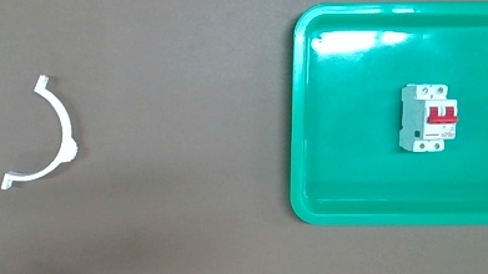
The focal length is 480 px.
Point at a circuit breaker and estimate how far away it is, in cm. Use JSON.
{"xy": [429, 116], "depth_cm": 53.1}
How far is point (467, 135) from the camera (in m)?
0.60
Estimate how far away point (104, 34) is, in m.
0.59
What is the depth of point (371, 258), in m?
0.63
